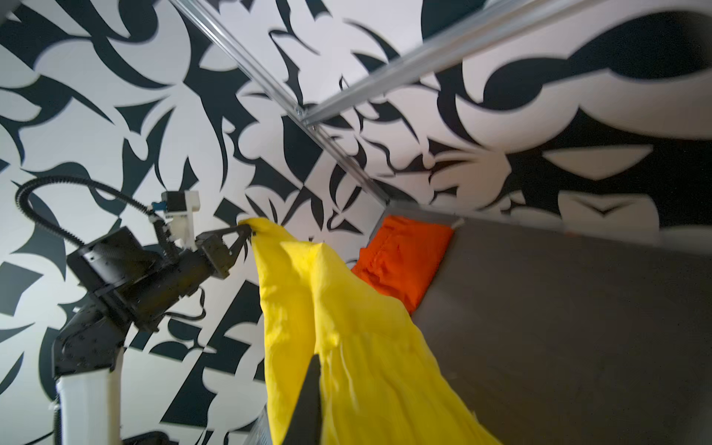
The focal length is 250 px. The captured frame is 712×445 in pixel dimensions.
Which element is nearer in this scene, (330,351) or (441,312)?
(330,351)

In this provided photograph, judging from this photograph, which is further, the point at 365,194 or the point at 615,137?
the point at 365,194

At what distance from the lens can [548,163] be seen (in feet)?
1.39

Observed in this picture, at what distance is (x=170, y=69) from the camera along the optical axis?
1.941ft

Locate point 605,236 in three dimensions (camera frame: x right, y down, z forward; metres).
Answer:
(0.470, 0.019, 0.441)

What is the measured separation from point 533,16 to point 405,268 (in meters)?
0.54

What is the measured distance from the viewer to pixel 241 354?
789 mm

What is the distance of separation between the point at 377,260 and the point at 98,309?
61.4 cm

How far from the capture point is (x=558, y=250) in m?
0.47

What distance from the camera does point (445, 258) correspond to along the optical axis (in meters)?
0.64

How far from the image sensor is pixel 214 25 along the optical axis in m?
0.60

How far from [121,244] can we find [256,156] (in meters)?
0.45

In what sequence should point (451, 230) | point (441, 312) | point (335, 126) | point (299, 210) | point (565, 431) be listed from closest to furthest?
point (565, 431)
point (441, 312)
point (451, 230)
point (335, 126)
point (299, 210)

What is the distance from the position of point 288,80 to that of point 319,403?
2.333 feet

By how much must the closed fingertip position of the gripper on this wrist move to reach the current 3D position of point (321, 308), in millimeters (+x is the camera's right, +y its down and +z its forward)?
(-7, -19, 5)

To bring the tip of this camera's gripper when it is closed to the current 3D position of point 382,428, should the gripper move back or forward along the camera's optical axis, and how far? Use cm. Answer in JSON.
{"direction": "back", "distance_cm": 3.4}

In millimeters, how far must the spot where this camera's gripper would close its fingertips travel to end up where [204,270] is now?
372

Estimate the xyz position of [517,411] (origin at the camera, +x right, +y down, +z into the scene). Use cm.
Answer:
(29.0, 28.6, 40.8)

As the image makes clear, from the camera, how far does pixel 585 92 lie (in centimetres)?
30.8

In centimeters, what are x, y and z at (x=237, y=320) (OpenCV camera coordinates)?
(-31.4, 27.4, 76.6)

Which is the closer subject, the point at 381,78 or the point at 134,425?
the point at 381,78

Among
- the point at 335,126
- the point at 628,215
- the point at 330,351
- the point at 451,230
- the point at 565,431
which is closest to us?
the point at 330,351

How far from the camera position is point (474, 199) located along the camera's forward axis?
635mm

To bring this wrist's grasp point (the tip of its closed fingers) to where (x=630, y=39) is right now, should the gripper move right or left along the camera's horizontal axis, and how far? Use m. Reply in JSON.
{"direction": "right", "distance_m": 0.289}

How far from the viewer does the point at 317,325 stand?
96 mm

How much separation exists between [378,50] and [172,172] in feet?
1.79

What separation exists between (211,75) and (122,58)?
17.5cm
